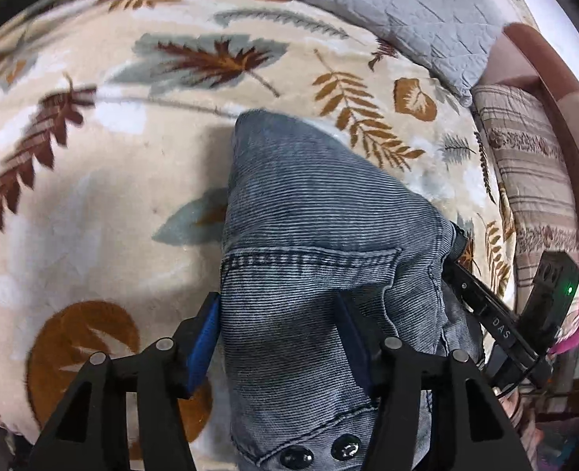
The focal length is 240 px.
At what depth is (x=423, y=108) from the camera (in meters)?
0.327

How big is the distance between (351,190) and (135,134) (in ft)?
0.465

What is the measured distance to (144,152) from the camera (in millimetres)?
128

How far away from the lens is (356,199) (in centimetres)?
11.9

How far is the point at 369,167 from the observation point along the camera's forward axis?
0.135 metres

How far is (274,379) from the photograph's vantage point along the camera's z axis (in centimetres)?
9.4

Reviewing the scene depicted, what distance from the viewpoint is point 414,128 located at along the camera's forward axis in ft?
0.935

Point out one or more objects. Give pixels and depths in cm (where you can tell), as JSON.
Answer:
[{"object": "leaf-patterned blanket", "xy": [93, 195], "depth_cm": 10.8}, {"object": "striped brown pillow", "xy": [533, 173]}]

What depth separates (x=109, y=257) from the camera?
0.106m

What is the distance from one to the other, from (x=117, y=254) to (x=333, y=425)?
14.4 cm

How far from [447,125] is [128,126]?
504mm

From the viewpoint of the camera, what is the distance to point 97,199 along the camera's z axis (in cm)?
10.9

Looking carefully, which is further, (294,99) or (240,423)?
(294,99)

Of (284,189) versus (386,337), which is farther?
(284,189)

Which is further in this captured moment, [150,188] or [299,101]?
[299,101]

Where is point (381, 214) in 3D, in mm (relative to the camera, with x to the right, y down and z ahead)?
(49, -11, 123)

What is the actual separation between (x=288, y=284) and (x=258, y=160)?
2.51 inches

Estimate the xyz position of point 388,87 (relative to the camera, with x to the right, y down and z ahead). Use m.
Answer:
(0.150, -0.219, 0.290)
